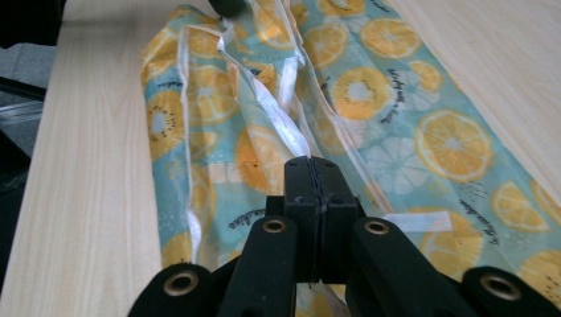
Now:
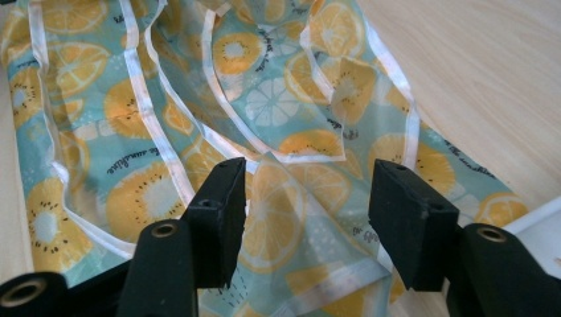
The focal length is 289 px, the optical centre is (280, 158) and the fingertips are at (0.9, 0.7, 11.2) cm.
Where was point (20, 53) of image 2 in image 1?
[161, 71]
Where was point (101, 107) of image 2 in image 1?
[232, 148]
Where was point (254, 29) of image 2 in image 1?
[382, 65]
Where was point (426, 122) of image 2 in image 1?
out of view
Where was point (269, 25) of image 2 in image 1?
[398, 61]
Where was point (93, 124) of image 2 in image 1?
[222, 165]
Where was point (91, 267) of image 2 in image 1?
out of view
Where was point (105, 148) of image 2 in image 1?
[230, 197]
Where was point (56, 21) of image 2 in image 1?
[197, 47]
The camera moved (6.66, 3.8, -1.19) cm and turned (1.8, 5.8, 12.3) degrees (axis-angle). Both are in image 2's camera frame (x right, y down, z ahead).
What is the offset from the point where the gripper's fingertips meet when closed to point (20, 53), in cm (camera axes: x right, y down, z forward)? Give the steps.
Same point in image 1: (161, 71)
Lens distortion: small
With the camera's turn undone = (161, 71) rotated by (-1.8, -5.8, -12.3) degrees = (111, 108)
Shift in x = 111 - 20 = 91 px
Pixels from centre = 111 - 280 = -169 px
Depth = (focal length · move right - pixels from centre · move ahead) / shift = (289 · 6.66 - (-169) · (-1.19)) / 91 = (1924.74 - 201.11) / 91 = 1723.63 / 91 = 18.9 cm
Right of the camera = (x - centre x) · depth / focal length = (20 - 280) · 18.9 / 289 = -17.0 cm
Down from the camera = (y - centre y) · depth / focal length = (53 - 158) · 18.9 / 289 = -6.9 cm
Offset = (right, down, depth) - fingertips = (-17.0, -6.9, 18.9) - (0.9, 0.7, 11.2) = (-17.9, -7.6, 7.7) cm
Between the fingers? no
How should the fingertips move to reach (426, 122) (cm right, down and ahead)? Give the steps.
Same point in image 1: out of view, so can't triangulate
Depth by eye ≈ 20.5 cm
Right of the camera ≈ 10.5 cm
Down from the camera ≈ -2.6 cm
Offset = (right, down, depth) - fingertips = (10.5, -2.6, 20.5) - (0.9, 0.7, 11.2) = (9.6, -3.3, 9.3) cm
Between the fingers? no
